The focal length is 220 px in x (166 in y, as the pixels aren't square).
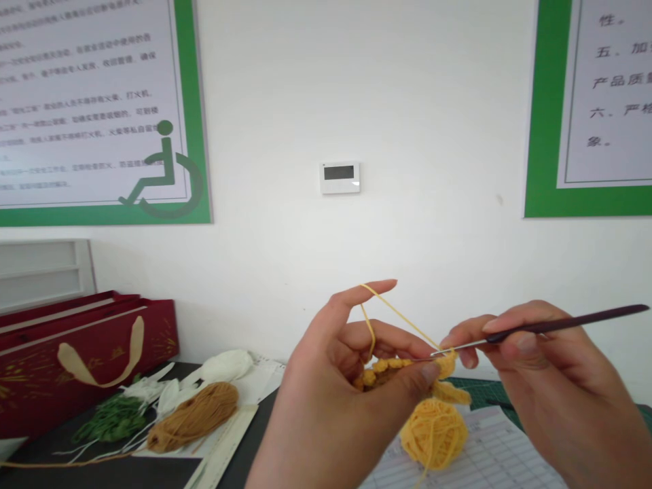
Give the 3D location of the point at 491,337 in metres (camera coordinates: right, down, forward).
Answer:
(0.109, 0.080, 0.131)

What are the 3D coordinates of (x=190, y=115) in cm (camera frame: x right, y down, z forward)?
(-30.0, -38.9, 51.4)

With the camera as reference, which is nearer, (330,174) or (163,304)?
(330,174)

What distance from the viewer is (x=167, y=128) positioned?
1.745ft

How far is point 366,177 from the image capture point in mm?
443

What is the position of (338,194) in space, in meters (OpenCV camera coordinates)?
(0.032, -0.145, 0.463)

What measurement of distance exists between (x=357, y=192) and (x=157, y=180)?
490 millimetres

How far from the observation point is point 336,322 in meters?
0.137

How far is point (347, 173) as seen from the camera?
17.55 inches

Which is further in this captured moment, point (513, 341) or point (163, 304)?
point (163, 304)

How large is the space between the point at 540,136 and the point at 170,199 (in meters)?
0.799

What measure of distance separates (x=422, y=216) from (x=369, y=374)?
1.247 ft

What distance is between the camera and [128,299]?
0.663m

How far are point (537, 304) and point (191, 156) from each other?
2.243ft

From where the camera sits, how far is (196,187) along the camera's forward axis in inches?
21.29

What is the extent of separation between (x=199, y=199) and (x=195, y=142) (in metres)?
0.170

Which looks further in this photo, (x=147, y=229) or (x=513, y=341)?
(x=147, y=229)

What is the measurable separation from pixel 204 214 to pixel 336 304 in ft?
1.727

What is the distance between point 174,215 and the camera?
574 millimetres

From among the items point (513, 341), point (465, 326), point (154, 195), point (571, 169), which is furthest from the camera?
point (154, 195)

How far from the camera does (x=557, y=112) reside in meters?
0.324

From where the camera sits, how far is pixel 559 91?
0.319 metres

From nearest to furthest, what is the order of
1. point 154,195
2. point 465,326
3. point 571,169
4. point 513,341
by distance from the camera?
point 513,341, point 465,326, point 571,169, point 154,195
